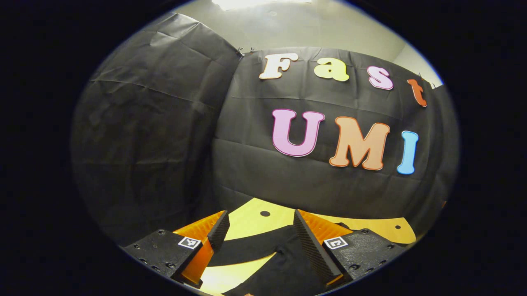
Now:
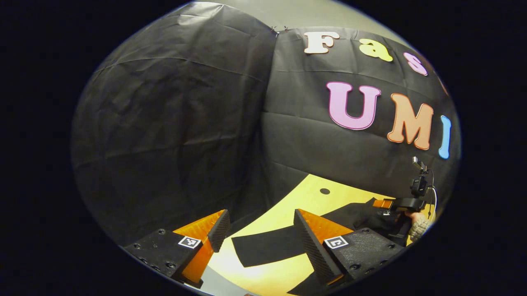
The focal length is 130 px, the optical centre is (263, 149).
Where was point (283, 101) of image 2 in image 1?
[231, 128]
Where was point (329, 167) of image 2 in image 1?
[271, 192]
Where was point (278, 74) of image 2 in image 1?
[231, 100]
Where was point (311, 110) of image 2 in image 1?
[256, 137]
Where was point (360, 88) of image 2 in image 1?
[304, 114]
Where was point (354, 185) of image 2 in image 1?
[299, 208]
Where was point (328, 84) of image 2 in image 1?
[274, 112]
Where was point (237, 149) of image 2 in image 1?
[184, 172]
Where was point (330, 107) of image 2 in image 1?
[274, 135]
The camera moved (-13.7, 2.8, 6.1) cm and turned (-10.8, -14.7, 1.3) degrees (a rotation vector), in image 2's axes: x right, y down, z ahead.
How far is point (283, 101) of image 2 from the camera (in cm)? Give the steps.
Same point in image 1: (231, 128)
Lens distortion: too large to triangulate
Depth: about 81.7 cm
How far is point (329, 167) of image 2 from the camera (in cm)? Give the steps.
Same point in image 1: (271, 192)
Lens distortion: too large to triangulate
Depth: about 68.6 cm
